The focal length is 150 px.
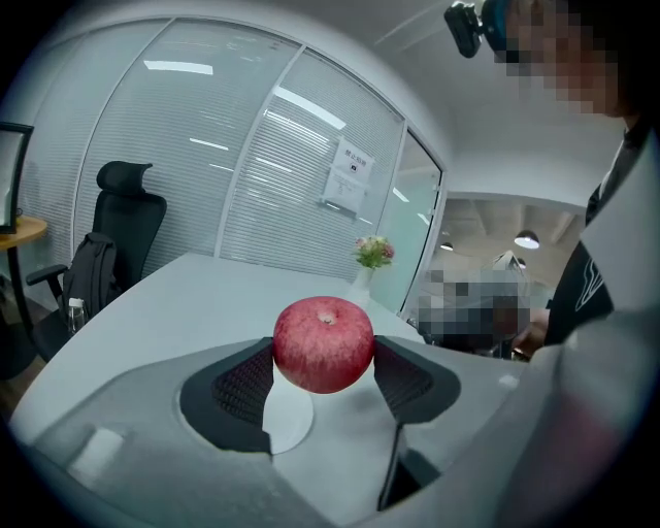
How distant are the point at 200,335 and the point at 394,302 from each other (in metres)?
1.877

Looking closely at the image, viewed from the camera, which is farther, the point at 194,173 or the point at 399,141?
the point at 399,141

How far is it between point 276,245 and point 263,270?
0.199 m

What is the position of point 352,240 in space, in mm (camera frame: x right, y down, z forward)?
(176, -167, 1187)

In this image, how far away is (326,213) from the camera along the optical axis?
103.6cm

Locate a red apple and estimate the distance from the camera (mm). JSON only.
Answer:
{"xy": [322, 343], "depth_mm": 81}

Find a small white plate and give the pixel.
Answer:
(286, 411)

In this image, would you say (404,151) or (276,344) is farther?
(404,151)

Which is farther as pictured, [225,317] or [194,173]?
[194,173]

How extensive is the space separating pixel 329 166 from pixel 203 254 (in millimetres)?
957

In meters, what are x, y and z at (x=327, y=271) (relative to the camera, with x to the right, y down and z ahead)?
(-0.015, 0.070, 1.151)

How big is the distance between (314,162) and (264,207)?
436 mm

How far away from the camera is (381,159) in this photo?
112.9cm

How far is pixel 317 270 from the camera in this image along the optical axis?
110.6 cm

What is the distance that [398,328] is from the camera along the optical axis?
57.6 centimetres

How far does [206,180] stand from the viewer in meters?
0.657

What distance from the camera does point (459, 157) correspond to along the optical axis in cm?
159.3

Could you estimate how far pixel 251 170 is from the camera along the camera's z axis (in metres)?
0.754

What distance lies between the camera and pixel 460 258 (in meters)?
3.829
